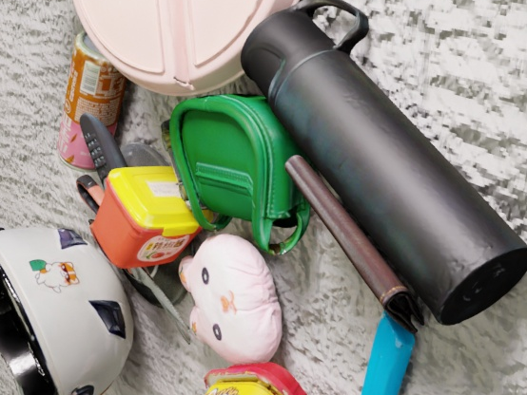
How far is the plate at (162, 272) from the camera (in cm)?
91.6
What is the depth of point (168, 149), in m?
0.763
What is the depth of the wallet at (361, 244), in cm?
59.7
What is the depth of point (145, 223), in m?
0.770
